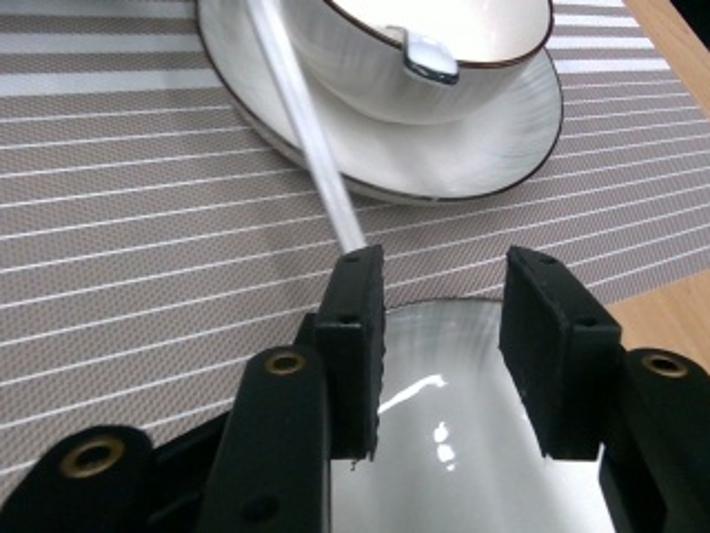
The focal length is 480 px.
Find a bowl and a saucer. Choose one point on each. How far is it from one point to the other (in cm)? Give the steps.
Bowl: at (418, 61), depth ~ 13.8 cm
Saucer: at (460, 161), depth ~ 23.6 cm
Offset in the image plane ~ 2.6 cm
Depth offset = 23.6 - 13.8 = 9.8 cm
Straight-line distance = sqrt(offset in the image plane**2 + depth offset**2) = sqrt(2.6**2 + 9.8**2) = 10.1 cm
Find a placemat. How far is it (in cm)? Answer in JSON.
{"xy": [132, 245], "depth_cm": 17.6}
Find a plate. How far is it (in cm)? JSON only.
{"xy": [458, 476], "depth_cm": 16.4}
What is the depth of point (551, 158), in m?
0.27
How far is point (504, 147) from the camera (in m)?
0.24
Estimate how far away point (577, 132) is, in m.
0.29
